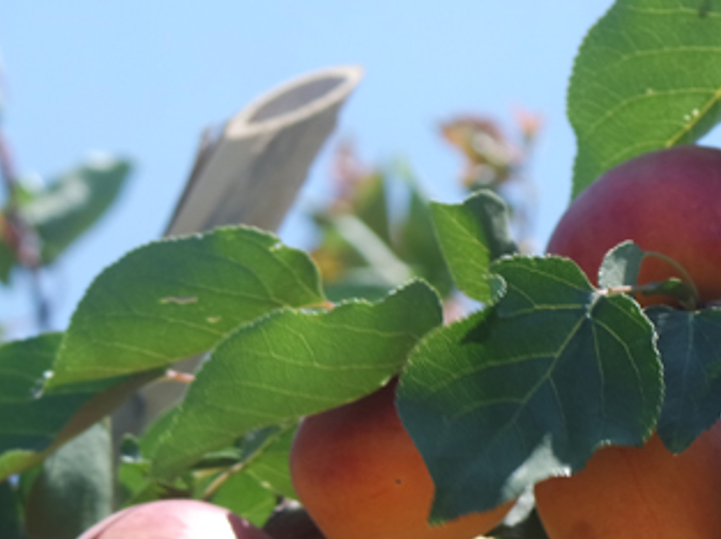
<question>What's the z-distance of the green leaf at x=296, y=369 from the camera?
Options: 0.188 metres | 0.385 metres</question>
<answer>0.385 metres</answer>
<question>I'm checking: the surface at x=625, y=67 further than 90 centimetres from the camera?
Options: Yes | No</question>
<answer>No</answer>
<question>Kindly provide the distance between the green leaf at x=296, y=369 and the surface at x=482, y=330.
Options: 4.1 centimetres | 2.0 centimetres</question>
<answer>4.1 centimetres</answer>
